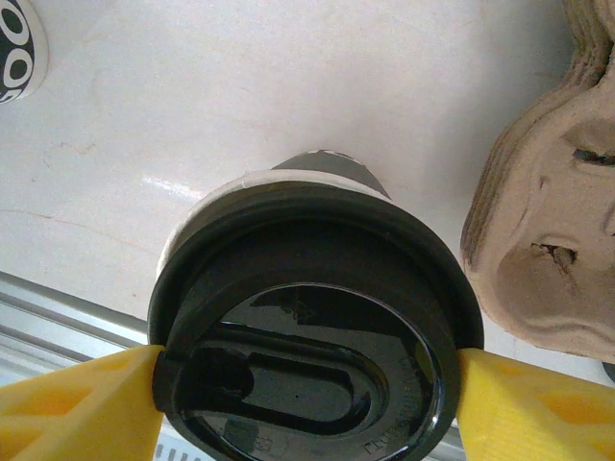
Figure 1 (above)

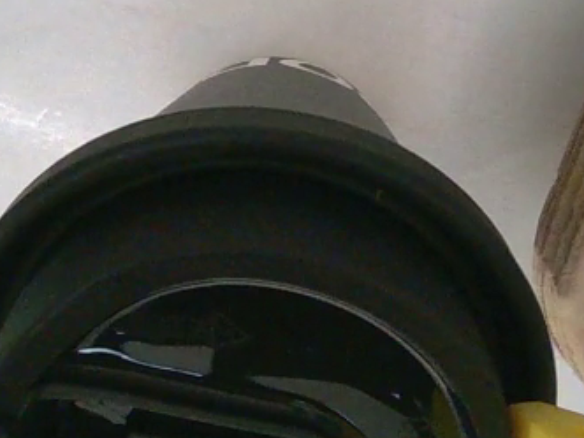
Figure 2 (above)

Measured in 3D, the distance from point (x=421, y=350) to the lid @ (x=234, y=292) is 2.2 cm.
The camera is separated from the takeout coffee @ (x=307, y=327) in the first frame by 8.2 cm.
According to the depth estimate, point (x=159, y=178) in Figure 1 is 21.8 cm from the camera.
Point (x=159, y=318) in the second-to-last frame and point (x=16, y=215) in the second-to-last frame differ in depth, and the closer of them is point (x=159, y=318) in the second-to-last frame.
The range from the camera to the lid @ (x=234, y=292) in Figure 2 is 7.9 cm.
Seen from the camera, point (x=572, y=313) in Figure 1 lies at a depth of 15.7 cm.
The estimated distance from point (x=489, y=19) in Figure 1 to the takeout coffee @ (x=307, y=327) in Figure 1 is 16.9 cm.
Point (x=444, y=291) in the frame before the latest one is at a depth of 9.0 cm.
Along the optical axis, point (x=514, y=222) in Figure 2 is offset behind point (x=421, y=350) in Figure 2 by 13.2 cm.
